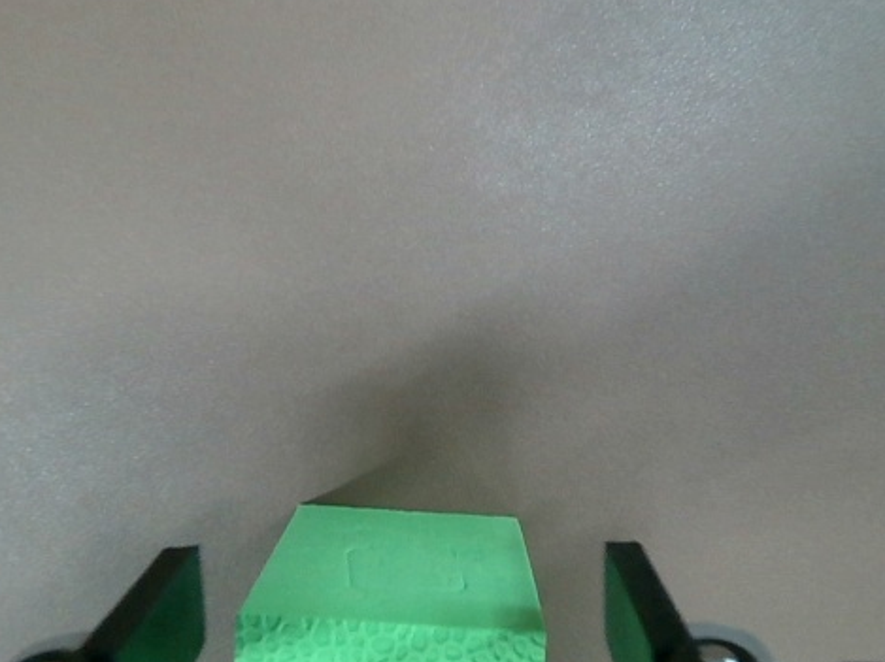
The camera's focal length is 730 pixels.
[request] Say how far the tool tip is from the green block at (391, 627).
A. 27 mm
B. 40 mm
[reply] A
